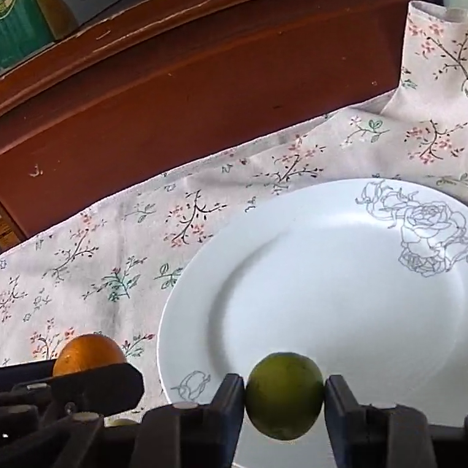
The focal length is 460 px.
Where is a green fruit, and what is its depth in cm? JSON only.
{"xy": [285, 397], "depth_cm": 13.4}
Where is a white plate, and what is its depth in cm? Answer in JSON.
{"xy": [349, 308], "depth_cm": 25.3}
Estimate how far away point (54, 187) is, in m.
0.40
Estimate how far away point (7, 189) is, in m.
0.39
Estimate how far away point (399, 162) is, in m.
0.33
